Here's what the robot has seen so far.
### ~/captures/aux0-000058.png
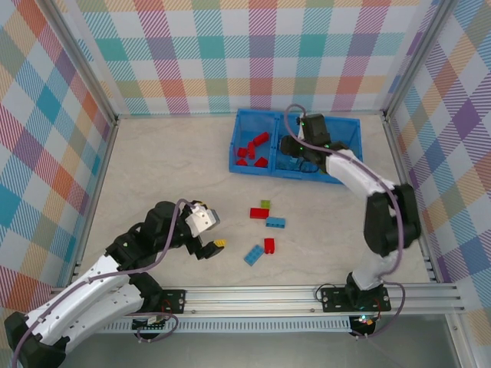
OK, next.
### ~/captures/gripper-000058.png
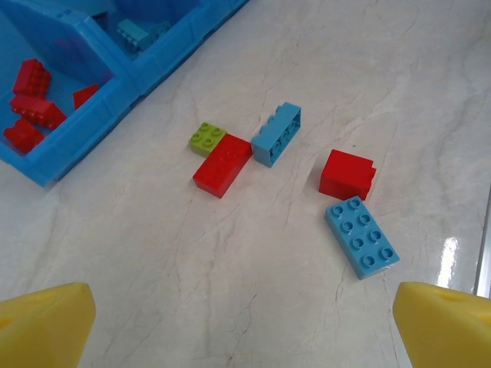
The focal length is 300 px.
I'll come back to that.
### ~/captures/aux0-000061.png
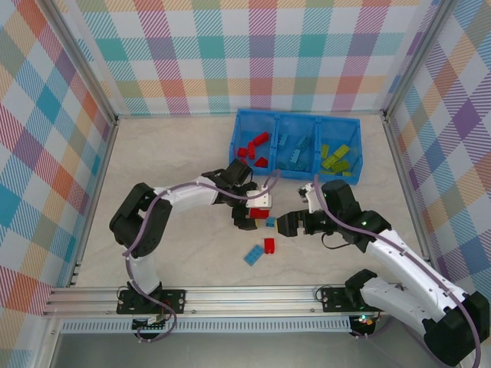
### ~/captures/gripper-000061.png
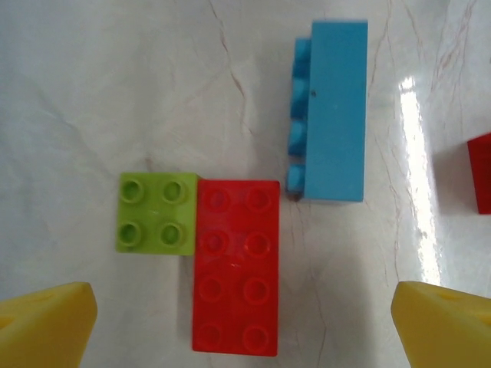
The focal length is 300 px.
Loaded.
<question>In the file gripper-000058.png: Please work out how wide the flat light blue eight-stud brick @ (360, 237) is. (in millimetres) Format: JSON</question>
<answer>{"estimate_mm": 35}</answer>
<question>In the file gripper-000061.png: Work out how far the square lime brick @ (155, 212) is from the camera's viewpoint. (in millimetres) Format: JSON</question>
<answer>{"estimate_mm": 115}</answer>
